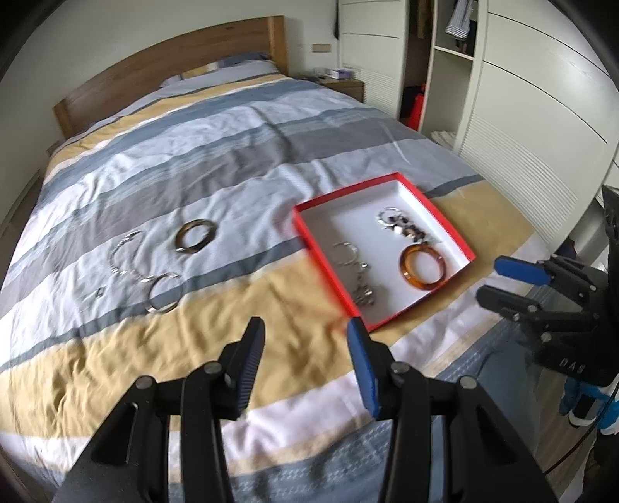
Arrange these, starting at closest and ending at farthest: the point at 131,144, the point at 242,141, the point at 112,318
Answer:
the point at 112,318 < the point at 242,141 < the point at 131,144

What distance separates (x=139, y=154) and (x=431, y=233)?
0.891m

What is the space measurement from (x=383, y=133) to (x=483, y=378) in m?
0.584

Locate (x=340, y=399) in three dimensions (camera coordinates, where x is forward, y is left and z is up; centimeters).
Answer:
(21.8, -3.5, -14.6)

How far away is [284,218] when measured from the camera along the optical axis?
37.0 centimetres

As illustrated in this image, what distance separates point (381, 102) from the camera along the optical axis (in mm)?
1368

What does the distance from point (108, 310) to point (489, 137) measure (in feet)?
4.816

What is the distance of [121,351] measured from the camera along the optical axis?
244 millimetres

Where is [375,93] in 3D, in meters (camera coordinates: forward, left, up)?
(1.370, -0.503, 1.221)

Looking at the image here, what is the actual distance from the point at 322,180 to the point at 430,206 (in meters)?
0.199

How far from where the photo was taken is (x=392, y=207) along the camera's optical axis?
1.252ft

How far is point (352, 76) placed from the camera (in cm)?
142.9

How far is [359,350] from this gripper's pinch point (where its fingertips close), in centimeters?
4.5

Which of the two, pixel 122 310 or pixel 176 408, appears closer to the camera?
pixel 176 408

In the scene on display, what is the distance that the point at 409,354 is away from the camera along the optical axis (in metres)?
0.243

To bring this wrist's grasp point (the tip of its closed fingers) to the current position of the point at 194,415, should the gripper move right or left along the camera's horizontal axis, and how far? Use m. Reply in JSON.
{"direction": "left", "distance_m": 0.032}

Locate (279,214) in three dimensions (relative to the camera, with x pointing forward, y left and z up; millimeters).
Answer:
(373, 44, 73)

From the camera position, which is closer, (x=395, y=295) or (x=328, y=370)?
(x=328, y=370)

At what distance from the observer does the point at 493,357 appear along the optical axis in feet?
0.712

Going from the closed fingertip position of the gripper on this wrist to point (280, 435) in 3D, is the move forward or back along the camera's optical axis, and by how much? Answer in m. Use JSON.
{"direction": "forward", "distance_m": 0.067}

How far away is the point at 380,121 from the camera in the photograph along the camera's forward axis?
589 millimetres

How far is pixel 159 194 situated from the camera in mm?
446

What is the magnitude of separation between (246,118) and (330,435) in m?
0.827

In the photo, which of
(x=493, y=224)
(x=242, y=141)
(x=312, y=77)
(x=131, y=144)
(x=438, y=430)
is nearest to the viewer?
(x=438, y=430)

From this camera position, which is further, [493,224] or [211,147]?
[211,147]

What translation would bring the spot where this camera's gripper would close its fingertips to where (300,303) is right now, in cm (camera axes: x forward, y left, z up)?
(16.3, 0.7, -1.8)

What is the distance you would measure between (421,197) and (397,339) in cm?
23.5
